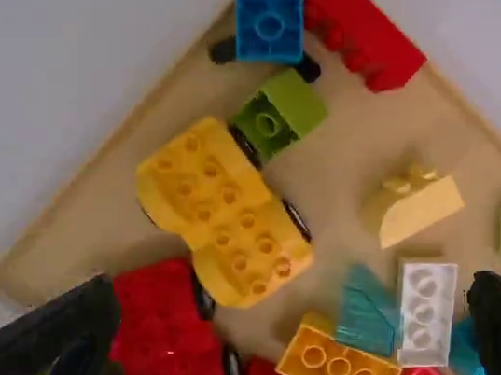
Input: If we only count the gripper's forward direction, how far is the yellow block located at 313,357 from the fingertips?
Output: 63 mm
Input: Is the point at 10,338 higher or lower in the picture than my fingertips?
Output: lower
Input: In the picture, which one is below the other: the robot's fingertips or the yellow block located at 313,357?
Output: the yellow block located at 313,357
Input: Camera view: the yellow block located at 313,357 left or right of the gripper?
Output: right
